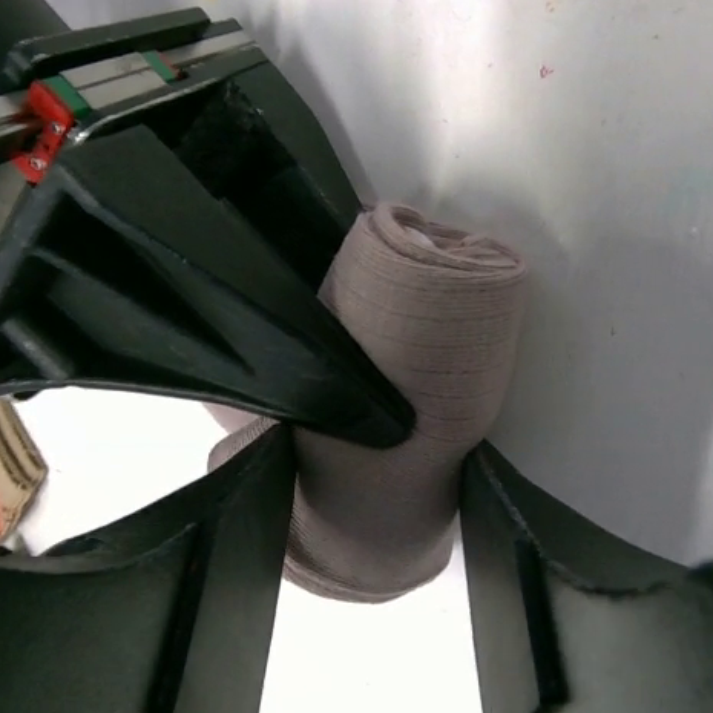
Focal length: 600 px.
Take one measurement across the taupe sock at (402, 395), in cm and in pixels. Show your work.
Physical span ≈ 9.1 cm
Opposite edges: (363, 600), (436, 224)
Apparent span = √((436 − 363)² + (600 − 224)²) = 383 px
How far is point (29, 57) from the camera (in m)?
0.107
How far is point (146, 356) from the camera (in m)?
0.132
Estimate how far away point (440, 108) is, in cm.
13.8
